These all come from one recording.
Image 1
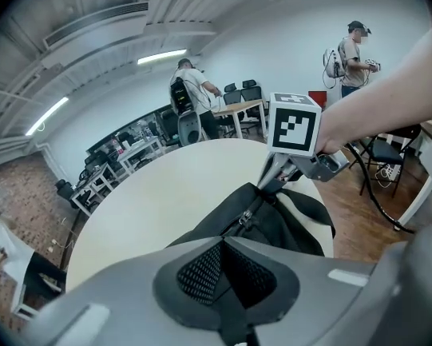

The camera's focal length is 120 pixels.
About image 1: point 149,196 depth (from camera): 0.44 meters.
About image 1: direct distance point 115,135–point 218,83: 3.60 meters.
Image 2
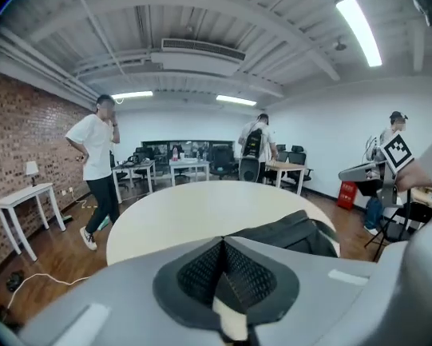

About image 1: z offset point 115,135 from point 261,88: 0.66 meters.
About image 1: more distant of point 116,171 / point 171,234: Point 116,171.
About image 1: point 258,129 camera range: 2.80 meters.
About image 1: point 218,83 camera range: 3.23 meters.
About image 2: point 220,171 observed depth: 3.19 meters.
